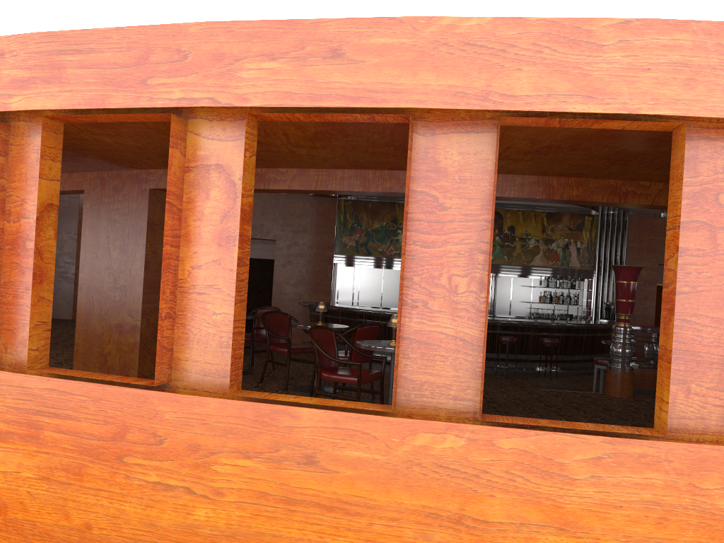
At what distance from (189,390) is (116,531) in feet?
2.64

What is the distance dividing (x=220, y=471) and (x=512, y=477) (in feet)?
4.67

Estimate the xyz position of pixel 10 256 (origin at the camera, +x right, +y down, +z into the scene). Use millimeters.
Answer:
(-2136, -145, 3806)

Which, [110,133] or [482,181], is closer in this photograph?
[482,181]

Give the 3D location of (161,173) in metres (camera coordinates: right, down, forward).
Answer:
(-2.07, -1.10, 6.47)

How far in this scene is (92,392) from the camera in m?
3.34

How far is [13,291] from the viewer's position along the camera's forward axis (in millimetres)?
3790

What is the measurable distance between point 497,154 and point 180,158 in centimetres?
168

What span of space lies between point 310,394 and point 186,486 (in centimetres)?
341

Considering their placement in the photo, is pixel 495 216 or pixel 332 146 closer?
pixel 332 146

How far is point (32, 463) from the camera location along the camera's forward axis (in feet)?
11.3

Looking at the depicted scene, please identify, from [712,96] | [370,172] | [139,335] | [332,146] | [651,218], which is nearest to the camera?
[712,96]

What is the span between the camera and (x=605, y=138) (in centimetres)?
405

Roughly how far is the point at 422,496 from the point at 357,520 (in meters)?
0.33

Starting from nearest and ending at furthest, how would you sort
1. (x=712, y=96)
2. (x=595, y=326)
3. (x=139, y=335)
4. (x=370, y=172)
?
(x=712, y=96) → (x=370, y=172) → (x=139, y=335) → (x=595, y=326)

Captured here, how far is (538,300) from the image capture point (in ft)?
50.0

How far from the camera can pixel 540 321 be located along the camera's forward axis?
1233 centimetres

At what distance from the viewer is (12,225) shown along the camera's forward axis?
380 cm

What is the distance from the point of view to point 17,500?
3.46m

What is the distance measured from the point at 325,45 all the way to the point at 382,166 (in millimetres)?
2507

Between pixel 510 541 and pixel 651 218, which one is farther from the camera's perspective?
pixel 651 218

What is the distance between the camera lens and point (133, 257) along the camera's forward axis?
6.61 meters

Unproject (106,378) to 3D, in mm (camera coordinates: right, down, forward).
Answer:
(-1396, 537, 3424)
